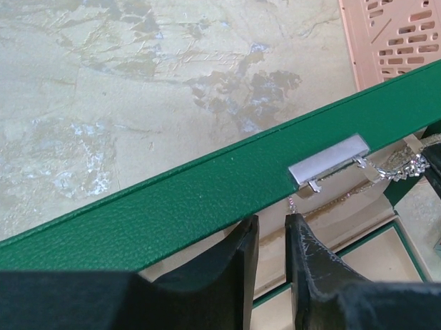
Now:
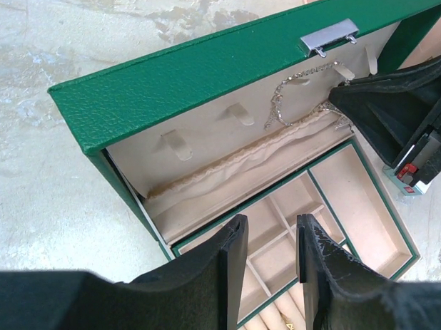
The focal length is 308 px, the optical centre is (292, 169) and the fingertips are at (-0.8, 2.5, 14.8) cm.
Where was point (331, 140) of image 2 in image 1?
[369, 223]
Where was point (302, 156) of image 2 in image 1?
[334, 242]
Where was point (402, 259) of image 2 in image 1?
out of view
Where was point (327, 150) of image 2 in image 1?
[363, 235]
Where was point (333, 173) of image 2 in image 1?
[372, 259]
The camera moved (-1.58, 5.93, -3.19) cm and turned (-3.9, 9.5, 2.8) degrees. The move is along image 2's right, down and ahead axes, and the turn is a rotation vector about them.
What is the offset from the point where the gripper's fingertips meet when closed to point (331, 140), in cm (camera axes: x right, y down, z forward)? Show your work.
Same point in image 1: (369, 223)
Lens distortion: small
With the camera's turn undone = (369, 223) rotated by (3.9, -9.5, -2.8) degrees = (318, 198)
Disparity in y = 198 - 140 = 58 px
Pixels from centre = 198 - 169 = 29 px
Depth = (focal length · move down - pixels from centre · move ahead) / disparity = (308 · 5.93 - 29 · (-3.19)) / 58 = (1826.44 - (-92.51)) / 58 = 1918.95 / 58 = 33.1 cm
Right of the camera = (x - centre x) · depth / focal length = (331 - 292) · 33.1 / 308 = 4.2 cm
Down from the camera = (y - centre y) · depth / focal length = (140 - 169) · 33.1 / 308 = -3.1 cm
Offset = (right, down, depth) - fingertips = (4.2, -3.1, 33.1) - (-0.8, 2.5, 14.8) = (5.0, -5.6, 18.3) cm
Would the fingertips close on that exact spot? no
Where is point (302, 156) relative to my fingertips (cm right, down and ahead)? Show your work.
Same point in image 1: (334, 242)
Lens distortion: small
With the camera's turn undone = (334, 242) rotated by (3.9, -9.5, -2.8) degrees = (285, 219)
Disparity in y = 219 - 156 = 63 px
Pixels from centre = 219 - 169 = 50 px
Depth = (focal length · move down - pixels from centre · move ahead) / disparity = (308 · 5.93 - 50 · (-3.19)) / 63 = (1826.44 - (-159.5)) / 63 = 1985.94 / 63 = 31.5 cm
Right of the camera = (x - centre x) · depth / focal length = (302 - 292) · 31.5 / 308 = 1.0 cm
Down from the camera = (y - centre y) · depth / focal length = (156 - 169) · 31.5 / 308 = -1.3 cm
Offset = (right, down, depth) - fingertips = (1.0, -1.3, 31.5) - (-0.8, 2.5, 14.8) = (1.8, -3.8, 16.7) cm
Would the fingertips close on that exact spot? no
